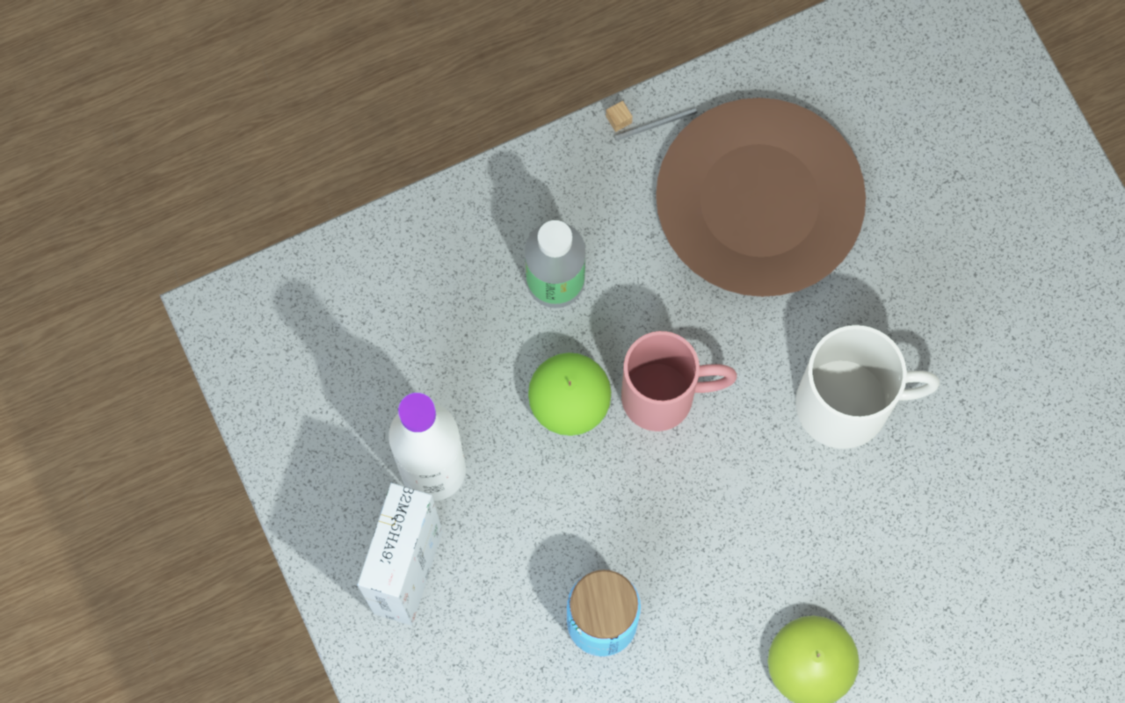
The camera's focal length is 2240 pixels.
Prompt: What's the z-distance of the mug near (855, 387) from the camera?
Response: Approx. 207 centimeters

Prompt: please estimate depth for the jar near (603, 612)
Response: Approx. 190 centimeters

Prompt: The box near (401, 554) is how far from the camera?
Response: Approx. 186 centimeters

